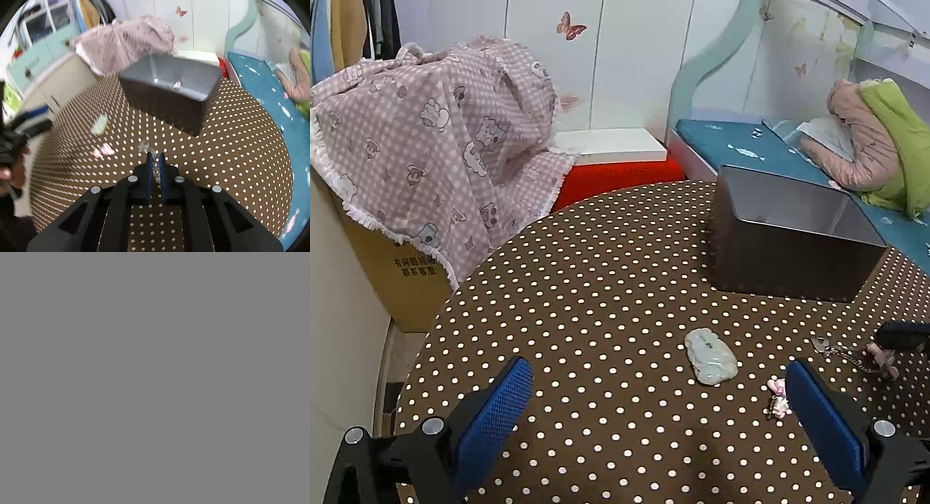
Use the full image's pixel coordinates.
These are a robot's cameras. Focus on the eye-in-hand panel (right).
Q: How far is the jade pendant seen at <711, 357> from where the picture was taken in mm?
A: 189
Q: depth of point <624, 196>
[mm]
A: 349
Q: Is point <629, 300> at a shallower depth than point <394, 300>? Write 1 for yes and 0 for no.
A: 1
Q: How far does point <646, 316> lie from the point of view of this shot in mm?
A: 224
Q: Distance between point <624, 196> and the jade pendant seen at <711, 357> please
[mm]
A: 211
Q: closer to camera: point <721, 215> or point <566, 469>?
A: point <566, 469>
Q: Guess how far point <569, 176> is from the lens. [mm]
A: 1182
